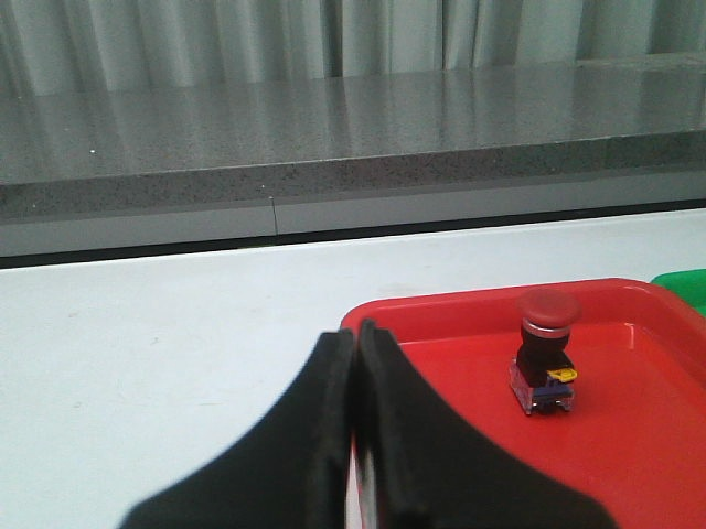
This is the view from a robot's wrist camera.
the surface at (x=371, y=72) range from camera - 112.1 cm
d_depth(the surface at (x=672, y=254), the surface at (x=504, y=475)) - 51.0 cm
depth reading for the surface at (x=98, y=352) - 45.2 cm
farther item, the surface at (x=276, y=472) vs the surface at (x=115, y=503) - the surface at (x=115, y=503)
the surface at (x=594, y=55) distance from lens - 119.3 cm
